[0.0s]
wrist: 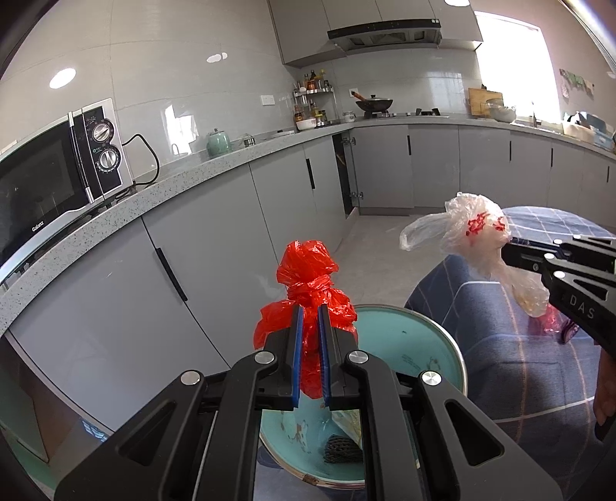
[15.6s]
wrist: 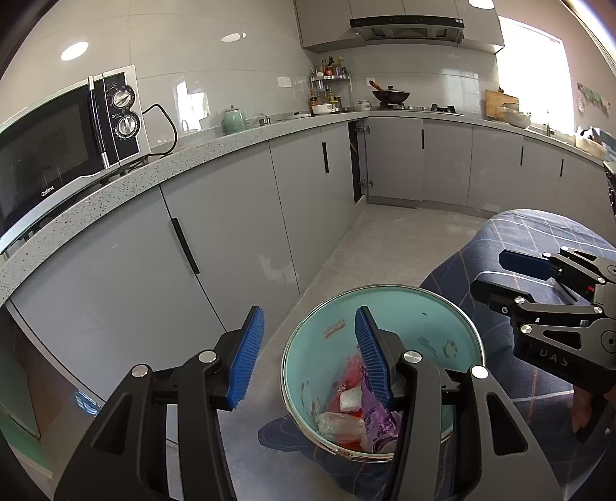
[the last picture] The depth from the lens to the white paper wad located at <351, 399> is 29.3 cm.
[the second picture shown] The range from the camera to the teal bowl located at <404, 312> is 30.2 cm.
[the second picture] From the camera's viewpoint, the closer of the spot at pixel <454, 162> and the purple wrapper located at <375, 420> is the purple wrapper located at <375, 420>.
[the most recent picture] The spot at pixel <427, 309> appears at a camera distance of 27.8 cm.
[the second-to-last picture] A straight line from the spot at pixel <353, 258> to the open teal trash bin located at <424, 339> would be 122.2 cm long.
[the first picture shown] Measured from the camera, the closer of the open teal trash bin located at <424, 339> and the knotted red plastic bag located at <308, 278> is the knotted red plastic bag.
